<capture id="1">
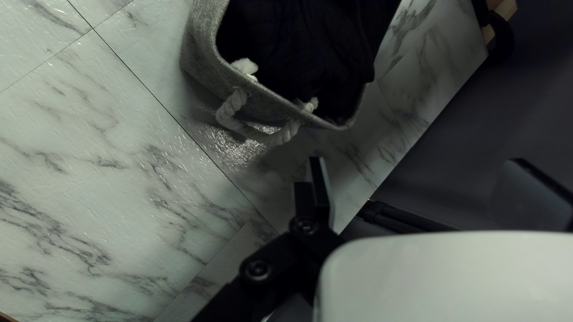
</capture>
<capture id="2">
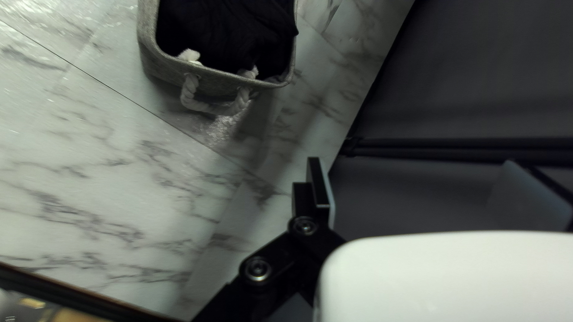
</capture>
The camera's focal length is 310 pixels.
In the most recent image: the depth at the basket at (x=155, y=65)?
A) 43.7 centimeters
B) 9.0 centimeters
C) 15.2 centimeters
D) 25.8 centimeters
A
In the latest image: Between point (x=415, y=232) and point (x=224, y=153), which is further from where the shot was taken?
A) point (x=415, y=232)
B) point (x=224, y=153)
B
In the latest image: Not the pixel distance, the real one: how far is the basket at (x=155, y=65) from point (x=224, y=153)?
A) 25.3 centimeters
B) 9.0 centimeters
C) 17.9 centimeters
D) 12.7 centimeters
C
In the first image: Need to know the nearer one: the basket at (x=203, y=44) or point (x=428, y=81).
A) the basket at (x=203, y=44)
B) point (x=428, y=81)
A
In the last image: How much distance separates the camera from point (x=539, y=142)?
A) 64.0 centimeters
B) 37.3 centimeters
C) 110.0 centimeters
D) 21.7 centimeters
B
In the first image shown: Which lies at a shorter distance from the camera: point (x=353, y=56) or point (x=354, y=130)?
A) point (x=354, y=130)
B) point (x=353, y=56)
B
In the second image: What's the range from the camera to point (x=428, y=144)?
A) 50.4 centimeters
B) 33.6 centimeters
A
